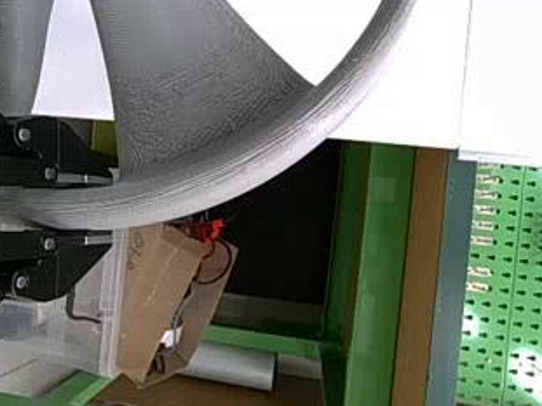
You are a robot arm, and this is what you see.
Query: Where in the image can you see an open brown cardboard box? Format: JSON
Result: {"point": [149, 302]}
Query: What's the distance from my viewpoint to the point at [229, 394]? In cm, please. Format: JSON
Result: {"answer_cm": 111.8}
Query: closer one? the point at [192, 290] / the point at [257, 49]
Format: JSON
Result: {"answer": "point at [257, 49]"}
